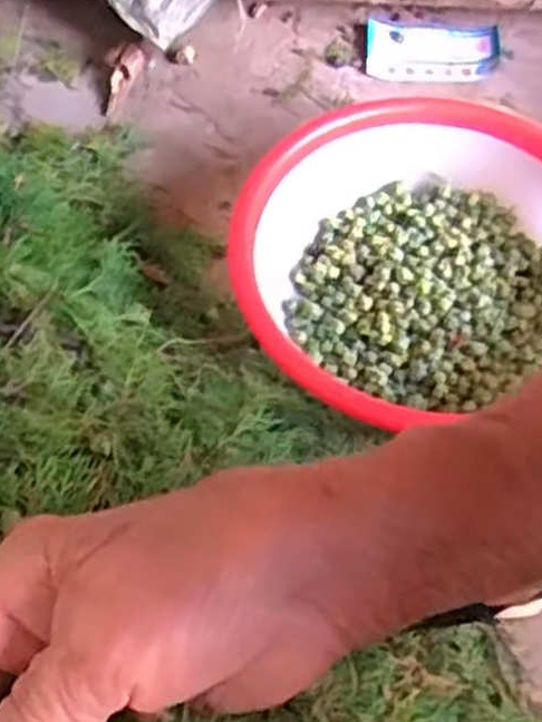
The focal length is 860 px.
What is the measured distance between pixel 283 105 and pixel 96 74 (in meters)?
0.222

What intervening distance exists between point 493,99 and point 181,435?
2.007 ft

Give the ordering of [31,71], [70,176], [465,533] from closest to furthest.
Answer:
[465,533] < [70,176] < [31,71]

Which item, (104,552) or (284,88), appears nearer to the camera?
(104,552)

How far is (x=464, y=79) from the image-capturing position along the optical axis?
0.995m

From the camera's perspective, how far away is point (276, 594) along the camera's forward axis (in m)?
0.214

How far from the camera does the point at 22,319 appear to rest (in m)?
0.664

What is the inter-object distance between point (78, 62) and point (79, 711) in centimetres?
92.5

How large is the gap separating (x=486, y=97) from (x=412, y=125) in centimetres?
19.6

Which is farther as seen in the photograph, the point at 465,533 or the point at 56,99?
the point at 56,99

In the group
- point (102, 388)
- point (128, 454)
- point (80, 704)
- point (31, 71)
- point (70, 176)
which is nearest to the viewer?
point (80, 704)

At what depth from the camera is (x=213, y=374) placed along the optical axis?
70.2cm

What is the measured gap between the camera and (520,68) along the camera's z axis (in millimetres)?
1020

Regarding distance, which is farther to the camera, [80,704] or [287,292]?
[287,292]

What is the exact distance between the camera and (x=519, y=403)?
24.8 centimetres

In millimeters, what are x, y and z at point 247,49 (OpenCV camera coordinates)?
(-30, -381, 1026)

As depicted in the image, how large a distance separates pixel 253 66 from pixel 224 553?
2.953ft

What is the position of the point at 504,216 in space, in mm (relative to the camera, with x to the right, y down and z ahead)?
(241, -149, 868)

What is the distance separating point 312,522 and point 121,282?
0.620 metres

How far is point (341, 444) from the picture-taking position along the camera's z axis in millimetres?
776

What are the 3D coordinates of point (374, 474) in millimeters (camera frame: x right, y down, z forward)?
(27, 29, 226)

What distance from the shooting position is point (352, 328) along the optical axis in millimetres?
817

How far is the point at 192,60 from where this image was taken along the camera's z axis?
100.8 centimetres
